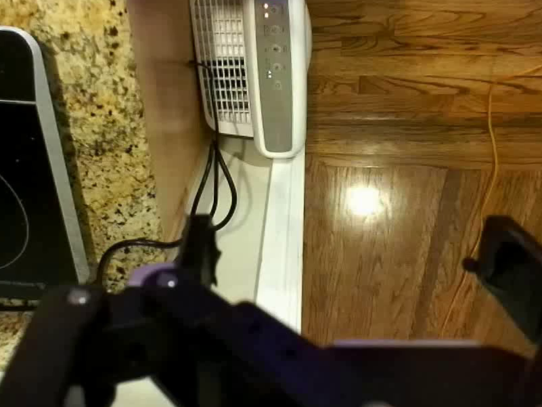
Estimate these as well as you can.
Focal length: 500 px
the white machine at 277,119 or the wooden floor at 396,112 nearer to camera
The white machine.
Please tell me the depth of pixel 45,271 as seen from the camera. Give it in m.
Approx. 0.629 m.
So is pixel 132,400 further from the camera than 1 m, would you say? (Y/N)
N.
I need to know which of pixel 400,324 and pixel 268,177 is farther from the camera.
Pixel 400,324.
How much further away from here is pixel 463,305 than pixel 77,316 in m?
Approx. 1.903 m.
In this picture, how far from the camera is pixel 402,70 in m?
Approx. 1.473 m.
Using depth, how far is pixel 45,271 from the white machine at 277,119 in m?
Approx. 0.604 m.
